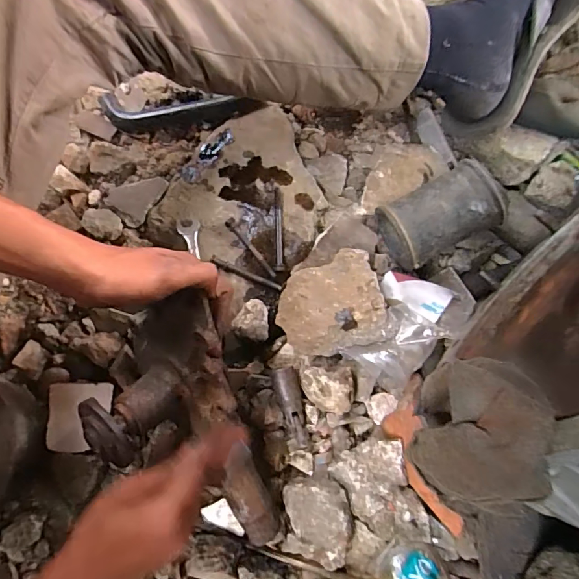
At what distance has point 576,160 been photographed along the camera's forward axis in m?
0.52

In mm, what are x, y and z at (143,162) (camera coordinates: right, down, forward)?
(-187, -162, 559)

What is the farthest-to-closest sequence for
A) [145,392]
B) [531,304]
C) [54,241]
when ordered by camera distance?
[145,392], [531,304], [54,241]

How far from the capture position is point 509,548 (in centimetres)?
35.5

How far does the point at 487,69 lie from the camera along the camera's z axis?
443 millimetres

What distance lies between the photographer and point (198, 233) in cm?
51.2

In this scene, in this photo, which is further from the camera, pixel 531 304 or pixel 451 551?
pixel 451 551

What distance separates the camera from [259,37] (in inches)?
15.55

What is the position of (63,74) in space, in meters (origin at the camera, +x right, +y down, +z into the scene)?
(-0.177, -0.168, 0.343)

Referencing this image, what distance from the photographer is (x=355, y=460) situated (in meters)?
0.44

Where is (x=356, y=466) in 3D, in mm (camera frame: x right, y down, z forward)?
(67, 176, 435)

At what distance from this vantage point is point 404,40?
0.43 metres

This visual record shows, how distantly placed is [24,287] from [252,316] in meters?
0.28

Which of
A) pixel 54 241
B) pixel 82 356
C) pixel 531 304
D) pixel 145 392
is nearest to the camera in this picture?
pixel 54 241

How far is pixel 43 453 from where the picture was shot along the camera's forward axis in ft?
1.50

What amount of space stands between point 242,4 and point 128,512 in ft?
1.40

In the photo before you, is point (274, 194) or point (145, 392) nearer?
point (145, 392)

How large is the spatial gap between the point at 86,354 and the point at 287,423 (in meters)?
0.23

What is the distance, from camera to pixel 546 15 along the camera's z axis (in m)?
0.46

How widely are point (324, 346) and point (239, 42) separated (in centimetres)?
30.3

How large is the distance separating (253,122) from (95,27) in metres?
0.24

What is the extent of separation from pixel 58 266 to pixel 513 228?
44.7 cm

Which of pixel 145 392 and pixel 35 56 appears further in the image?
pixel 145 392
